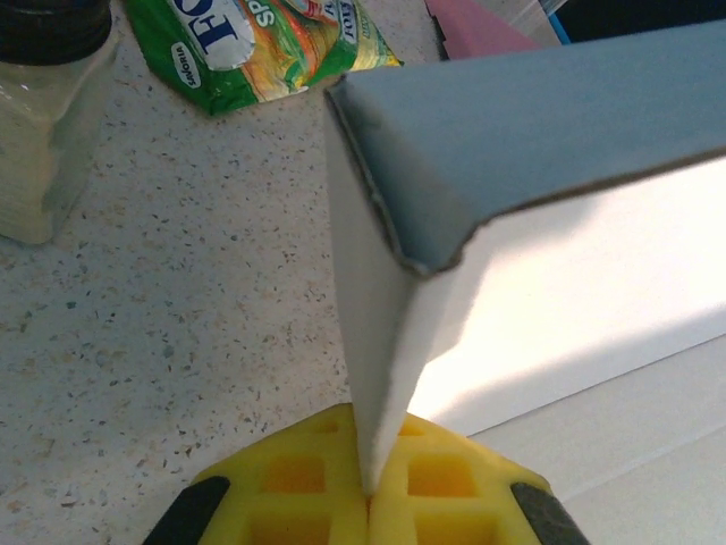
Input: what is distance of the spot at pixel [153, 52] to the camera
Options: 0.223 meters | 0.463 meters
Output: 0.223 meters
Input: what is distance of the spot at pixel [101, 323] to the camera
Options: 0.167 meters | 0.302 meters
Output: 0.167 meters
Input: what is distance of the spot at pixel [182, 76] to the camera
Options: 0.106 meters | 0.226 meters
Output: 0.226 meters
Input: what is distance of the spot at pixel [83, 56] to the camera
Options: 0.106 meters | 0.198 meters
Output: 0.106 meters
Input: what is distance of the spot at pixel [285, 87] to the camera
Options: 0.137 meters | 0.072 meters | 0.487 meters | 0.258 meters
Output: 0.258 meters
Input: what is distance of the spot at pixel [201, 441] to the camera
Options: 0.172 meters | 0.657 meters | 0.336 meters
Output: 0.172 meters
